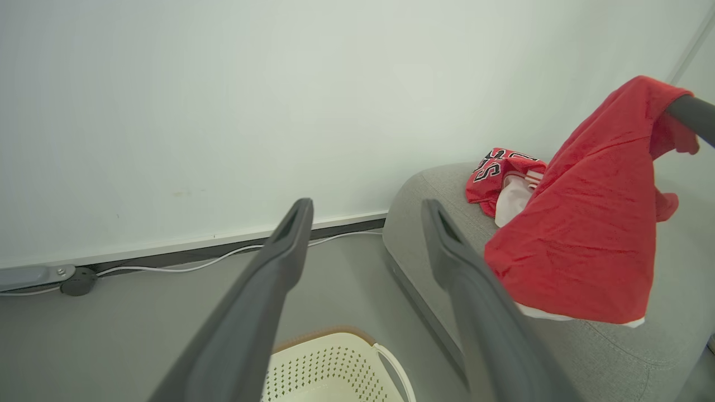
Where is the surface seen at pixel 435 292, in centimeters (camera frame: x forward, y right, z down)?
(51.8, 15.1, 19.0)

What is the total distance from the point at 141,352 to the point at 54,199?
0.993ft

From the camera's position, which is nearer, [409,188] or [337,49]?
[337,49]

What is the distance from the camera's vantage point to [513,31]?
65.0cm

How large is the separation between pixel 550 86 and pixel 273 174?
89.7cm

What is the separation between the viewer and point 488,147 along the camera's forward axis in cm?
91.0

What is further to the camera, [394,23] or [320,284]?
[320,284]

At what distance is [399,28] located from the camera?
1.783 ft

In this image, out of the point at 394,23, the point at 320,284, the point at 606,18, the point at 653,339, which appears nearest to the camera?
the point at 653,339

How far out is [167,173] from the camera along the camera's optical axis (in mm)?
505

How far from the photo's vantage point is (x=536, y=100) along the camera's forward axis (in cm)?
86.9

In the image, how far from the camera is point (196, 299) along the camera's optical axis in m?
0.555

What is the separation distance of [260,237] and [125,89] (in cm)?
39.9

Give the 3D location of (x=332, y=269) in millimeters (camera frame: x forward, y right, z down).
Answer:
(694, -61, 197)

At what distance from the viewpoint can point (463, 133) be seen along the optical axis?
81.1 centimetres

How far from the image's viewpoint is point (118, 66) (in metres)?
0.385

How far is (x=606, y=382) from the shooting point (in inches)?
11.97

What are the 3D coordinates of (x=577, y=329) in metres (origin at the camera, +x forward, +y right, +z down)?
(0.334, 0.283, 0.175)

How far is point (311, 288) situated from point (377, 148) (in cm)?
38.1

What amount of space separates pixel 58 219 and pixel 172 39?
0.380 meters

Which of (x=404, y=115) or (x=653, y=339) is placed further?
(x=404, y=115)

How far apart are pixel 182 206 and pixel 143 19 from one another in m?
0.335

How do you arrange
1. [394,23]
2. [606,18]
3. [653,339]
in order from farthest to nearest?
[606,18] → [394,23] → [653,339]
